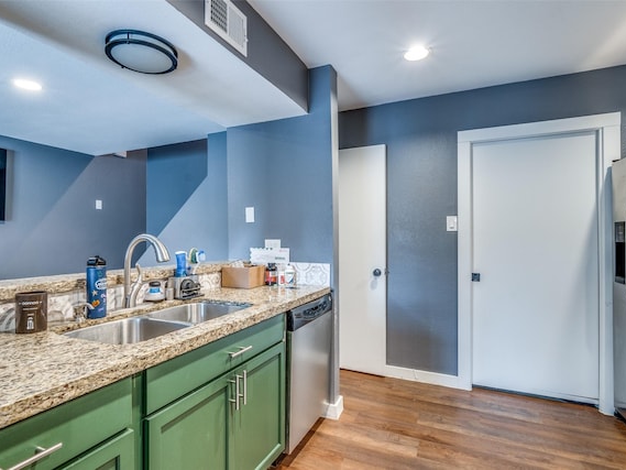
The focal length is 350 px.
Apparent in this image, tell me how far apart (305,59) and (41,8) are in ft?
4.85

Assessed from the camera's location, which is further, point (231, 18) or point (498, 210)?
point (498, 210)

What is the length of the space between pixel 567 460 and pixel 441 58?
248 centimetres

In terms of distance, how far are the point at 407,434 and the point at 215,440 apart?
138cm

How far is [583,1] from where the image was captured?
182cm

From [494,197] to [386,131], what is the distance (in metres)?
1.03

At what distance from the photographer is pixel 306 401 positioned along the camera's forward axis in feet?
6.67

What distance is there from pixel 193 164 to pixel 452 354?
3.42 metres

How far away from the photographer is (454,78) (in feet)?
8.68

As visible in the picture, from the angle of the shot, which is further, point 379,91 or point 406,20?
point 379,91

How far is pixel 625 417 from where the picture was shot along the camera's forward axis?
2.32 m

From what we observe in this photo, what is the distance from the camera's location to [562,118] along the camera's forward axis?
8.58 feet

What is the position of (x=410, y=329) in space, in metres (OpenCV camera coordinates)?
(0.82, 0.80, 3.00)

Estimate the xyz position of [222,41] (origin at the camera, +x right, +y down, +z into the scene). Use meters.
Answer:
(-0.43, -0.91, 1.62)

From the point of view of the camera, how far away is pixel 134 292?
165cm

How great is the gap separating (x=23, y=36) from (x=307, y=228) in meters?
1.89

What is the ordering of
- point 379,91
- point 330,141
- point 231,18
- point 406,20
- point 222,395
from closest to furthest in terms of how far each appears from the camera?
point 222,395 → point 231,18 → point 406,20 → point 330,141 → point 379,91

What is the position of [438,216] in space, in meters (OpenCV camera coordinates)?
(1.03, -0.15, 2.92)

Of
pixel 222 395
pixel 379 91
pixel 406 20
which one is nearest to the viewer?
pixel 222 395

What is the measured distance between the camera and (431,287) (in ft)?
9.64

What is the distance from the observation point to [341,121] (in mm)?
3248

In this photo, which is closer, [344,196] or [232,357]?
[232,357]

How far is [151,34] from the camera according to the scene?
4.92ft
